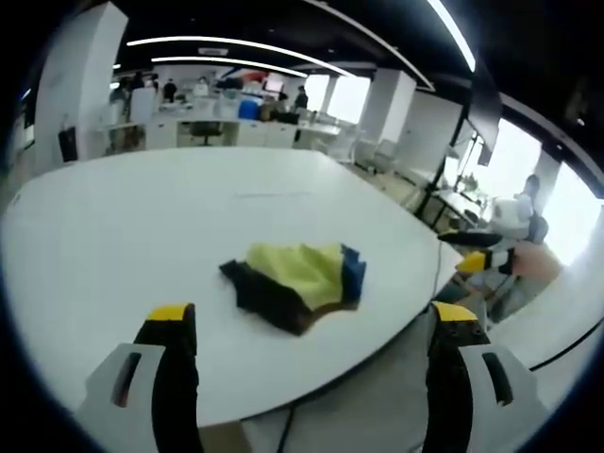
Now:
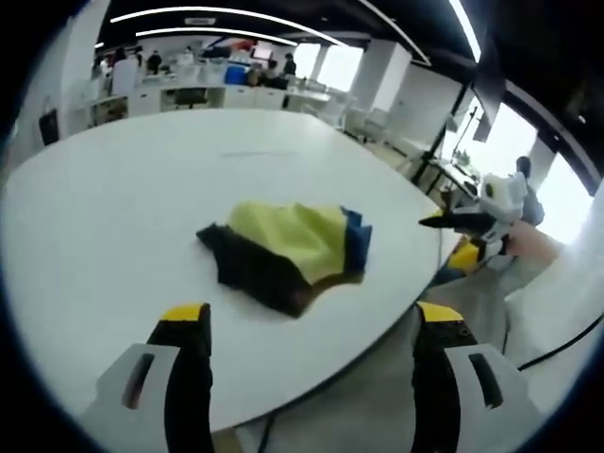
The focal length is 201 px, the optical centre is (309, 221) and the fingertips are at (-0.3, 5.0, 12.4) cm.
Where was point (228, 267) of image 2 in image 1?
[246, 295]
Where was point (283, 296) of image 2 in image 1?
[288, 319]
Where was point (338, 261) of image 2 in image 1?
[336, 292]
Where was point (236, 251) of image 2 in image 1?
[252, 283]
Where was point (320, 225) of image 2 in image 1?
[321, 262]
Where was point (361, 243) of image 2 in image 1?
[356, 277]
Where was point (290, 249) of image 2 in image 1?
[295, 282]
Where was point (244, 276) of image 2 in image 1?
[258, 302]
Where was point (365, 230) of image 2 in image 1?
[360, 266]
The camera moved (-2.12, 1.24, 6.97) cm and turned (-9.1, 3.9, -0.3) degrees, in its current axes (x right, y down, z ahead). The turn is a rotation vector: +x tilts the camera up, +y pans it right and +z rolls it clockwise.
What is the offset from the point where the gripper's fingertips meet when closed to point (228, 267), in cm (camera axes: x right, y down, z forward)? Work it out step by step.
Match in image 1: (246, 295)
Lens distortion: small
Corrected for the turn = (246, 295) rotated by (9.1, -3.9, 0.3) degrees = (233, 261)
Parallax in y = 261 - 267 = -6 px, too small to triangulate
Depth by eye ~ 24.3 cm
Right of the camera ~ -10.6 cm
Down from the camera ~ 6.1 cm
From the fingertips = (right, down, depth) - fingertips = (-10.6, 6.1, 24.3) - (-0.3, 5.0, 12.4) = (-10.3, 1.1, 11.9) cm
Would the fingertips close on that exact spot? no
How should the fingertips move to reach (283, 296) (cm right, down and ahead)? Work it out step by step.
Match in image 1: (288, 319)
Lens distortion: too large to triangulate
Depth by eye ~ 24.8 cm
Right of the camera ~ -3.5 cm
Down from the camera ~ 9.8 cm
From the fingertips = (right, down, depth) - fingertips = (-3.5, 9.8, 24.8) - (-0.3, 5.0, 12.4) = (-3.2, 4.8, 12.4) cm
Would the fingertips close on that exact spot? no
